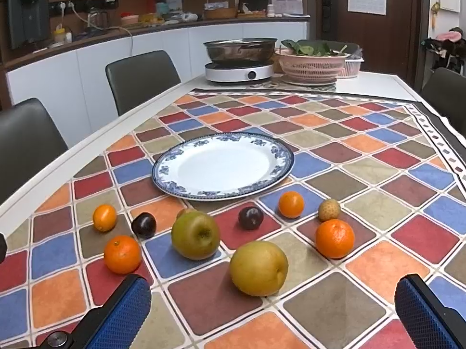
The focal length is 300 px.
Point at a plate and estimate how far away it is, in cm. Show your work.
Pixel: (229, 166)
Edges: (152, 175), (293, 158)
Size in pixels = sqrt((293 - 152)^2 + (175 - 158)^2) = 142 px
Physical size ≈ 21.3 cm
Distance = focal length * physical size / size in pixels = 300 * 21.3 / 142 = 45.0 cm
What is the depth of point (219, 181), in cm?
41.3
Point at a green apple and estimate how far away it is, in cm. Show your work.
Pixel: (259, 265)
Edges: (230, 261), (286, 275)
Size in pixels = sqrt((286 - 230)^2 + (275 - 261)^2) = 58 px
Physical size ≈ 4.8 cm
Distance = focal length * physical size / size in pixels = 300 * 4.8 / 58 = 24.8 cm
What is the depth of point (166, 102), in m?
0.80
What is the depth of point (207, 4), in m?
2.01
